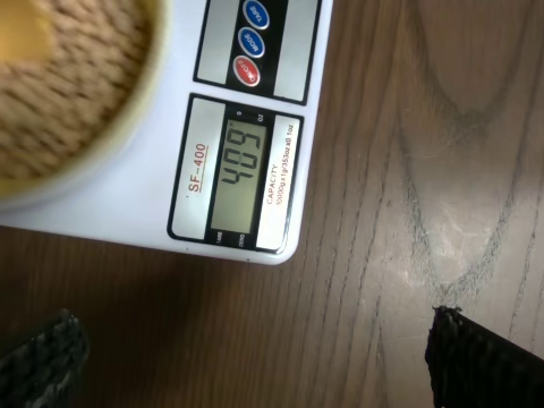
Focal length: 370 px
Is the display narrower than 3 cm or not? Yes.
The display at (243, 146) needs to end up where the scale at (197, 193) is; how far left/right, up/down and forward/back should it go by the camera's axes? Left: 2.1 cm; down: 2.2 cm; back: 0.5 cm.
